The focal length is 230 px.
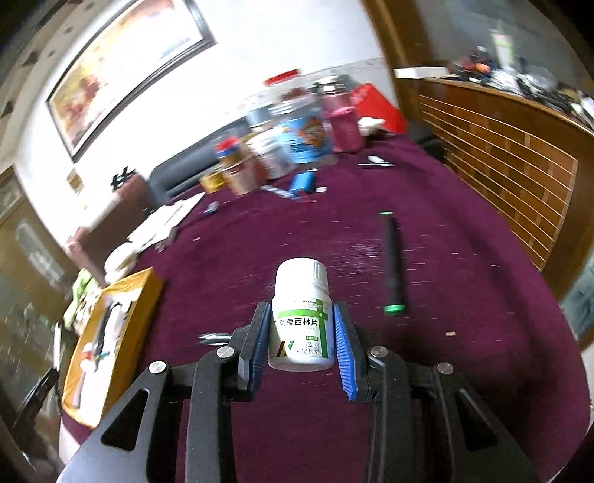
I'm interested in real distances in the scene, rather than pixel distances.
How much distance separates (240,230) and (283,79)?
309 millimetres

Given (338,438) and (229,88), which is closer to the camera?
(338,438)

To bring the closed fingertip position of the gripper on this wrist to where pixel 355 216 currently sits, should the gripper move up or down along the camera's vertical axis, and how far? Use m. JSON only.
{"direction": "up", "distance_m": 0.087}

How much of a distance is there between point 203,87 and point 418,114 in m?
1.504

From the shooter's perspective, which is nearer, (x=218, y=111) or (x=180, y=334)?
(x=180, y=334)

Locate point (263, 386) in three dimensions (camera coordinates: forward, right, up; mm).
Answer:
(189, -34, -129)

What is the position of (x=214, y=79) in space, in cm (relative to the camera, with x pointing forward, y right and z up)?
(124.0, -61.4, 125.9)

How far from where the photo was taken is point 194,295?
324 mm

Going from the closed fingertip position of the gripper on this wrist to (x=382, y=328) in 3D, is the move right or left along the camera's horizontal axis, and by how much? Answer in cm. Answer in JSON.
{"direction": "right", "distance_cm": 7.5}

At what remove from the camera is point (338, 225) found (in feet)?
1.038

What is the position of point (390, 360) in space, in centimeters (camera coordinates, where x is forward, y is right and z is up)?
(7.0, 3.3, -3.9)

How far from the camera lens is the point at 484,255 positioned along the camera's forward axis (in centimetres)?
18.7

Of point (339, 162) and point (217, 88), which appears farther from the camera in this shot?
point (217, 88)

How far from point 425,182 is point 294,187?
0.234 metres

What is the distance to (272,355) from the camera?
95 mm

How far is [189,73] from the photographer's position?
1.165m

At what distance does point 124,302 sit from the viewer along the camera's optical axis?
381mm

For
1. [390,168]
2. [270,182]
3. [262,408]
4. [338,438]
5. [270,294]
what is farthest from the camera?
[270,182]

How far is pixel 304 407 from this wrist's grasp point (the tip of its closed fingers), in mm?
102

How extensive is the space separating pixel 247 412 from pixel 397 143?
509 mm

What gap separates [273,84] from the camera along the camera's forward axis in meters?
0.360

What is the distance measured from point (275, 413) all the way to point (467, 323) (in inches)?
7.47

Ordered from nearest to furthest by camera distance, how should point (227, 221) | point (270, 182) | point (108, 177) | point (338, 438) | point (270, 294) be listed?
point (338, 438), point (270, 294), point (227, 221), point (270, 182), point (108, 177)

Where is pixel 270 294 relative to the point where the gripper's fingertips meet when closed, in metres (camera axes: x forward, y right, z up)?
(0.142, -0.035, -0.016)

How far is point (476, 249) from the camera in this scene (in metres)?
0.198

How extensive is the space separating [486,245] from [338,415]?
0.231 m

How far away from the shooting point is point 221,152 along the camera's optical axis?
0.447 metres
